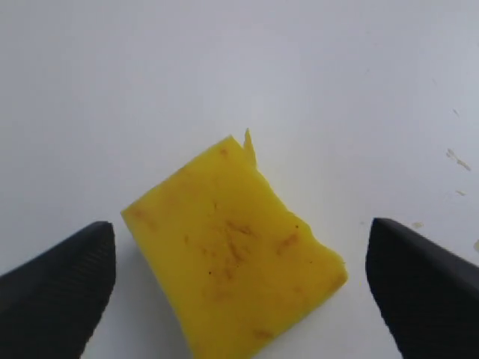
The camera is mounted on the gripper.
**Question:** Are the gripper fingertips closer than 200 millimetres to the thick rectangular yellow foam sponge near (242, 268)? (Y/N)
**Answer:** Y

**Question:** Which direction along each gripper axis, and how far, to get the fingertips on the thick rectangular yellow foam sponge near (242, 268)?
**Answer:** right: 1 millimetre; down: 66 millimetres; forward: 86 millimetres

